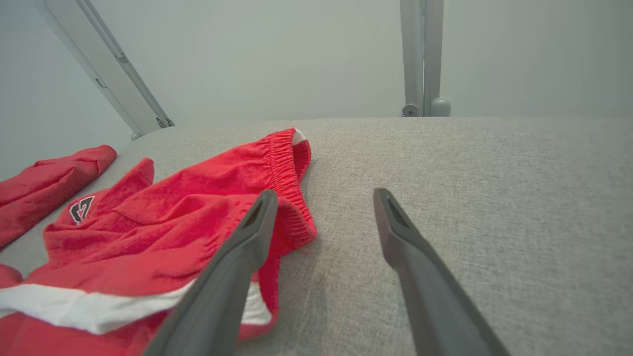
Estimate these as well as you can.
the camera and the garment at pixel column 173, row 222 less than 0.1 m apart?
No.
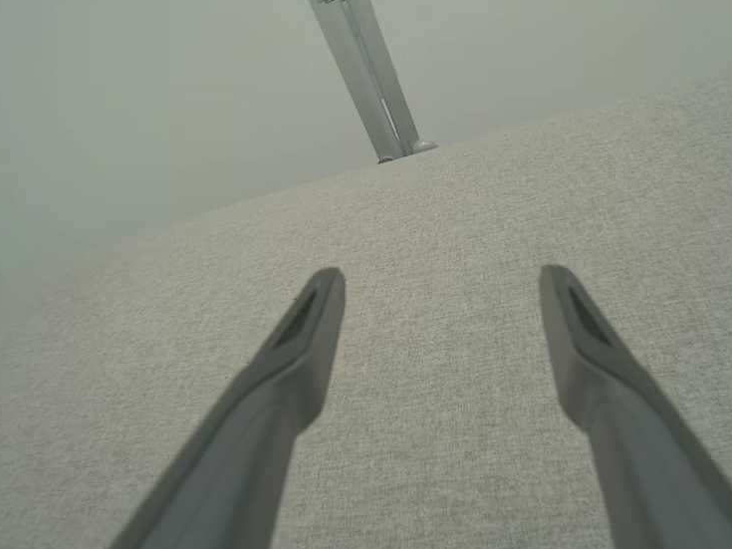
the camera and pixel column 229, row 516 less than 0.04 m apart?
No.
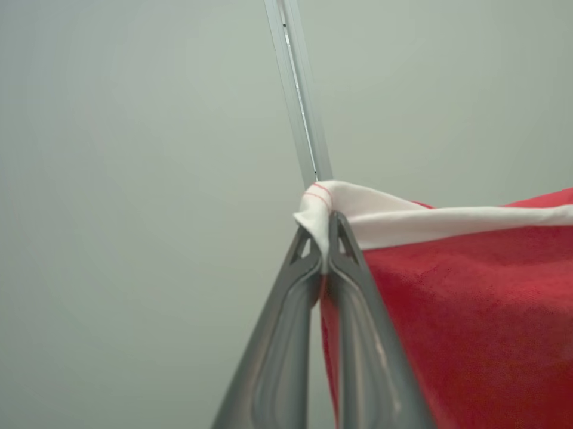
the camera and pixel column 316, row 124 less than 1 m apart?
Yes.
